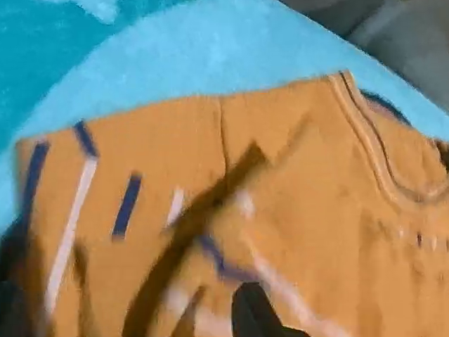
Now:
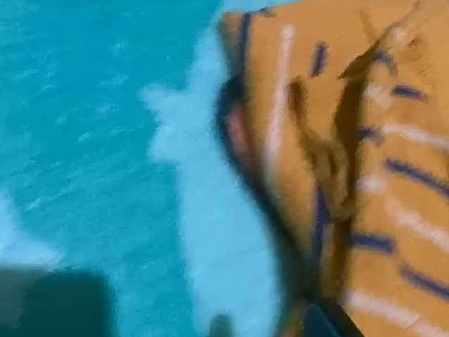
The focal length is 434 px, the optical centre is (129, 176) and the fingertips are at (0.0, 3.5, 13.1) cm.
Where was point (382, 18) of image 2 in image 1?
[245, 129]
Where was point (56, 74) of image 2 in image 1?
out of view
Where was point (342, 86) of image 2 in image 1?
[159, 245]
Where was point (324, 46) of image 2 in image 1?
[141, 184]
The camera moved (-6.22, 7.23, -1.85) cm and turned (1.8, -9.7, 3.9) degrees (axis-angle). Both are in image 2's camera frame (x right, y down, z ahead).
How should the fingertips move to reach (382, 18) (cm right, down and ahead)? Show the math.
Match in image 1: (245, 129)
Lens distortion: too large to triangulate
Depth by eye ≈ 22.3 cm
Right of the camera ≈ 15.7 cm
Down from the camera ≈ -9.8 cm
Offset = (right, down, depth) - fingertips = (15.7, -9.8, 22.3) - (0.0, 3.5, 13.1) = (15.7, -13.3, 9.2) cm
Would closing now pinch that exact spot? no
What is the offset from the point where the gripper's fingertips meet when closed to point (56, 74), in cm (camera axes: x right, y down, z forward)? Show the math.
Match in image 1: out of view, so can't triangulate
Depth by eye ≈ 18.9 cm
Right of the camera ≈ -3.3 cm
Down from the camera ≈ -4.6 cm
Offset = (right, down, depth) - fingertips = (-3.3, -4.6, 18.9) - (0.0, 3.5, 13.1) = (-3.3, -8.1, 5.8) cm
Would closing now pinch that exact spot? no
